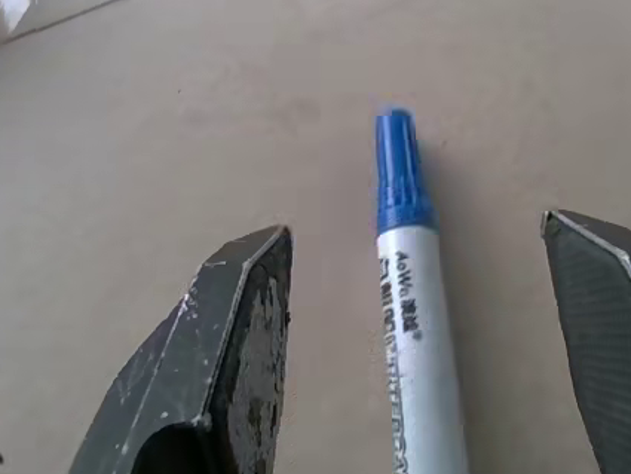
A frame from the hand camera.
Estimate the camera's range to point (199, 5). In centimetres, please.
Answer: The depth is 18.9cm.
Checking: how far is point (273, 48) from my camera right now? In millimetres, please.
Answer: 175mm.
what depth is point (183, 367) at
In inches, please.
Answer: About 2.6in from the camera.
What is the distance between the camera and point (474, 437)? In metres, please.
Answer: I'd estimate 0.116m.
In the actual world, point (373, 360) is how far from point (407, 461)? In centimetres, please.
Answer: Somewhere around 2.5cm.
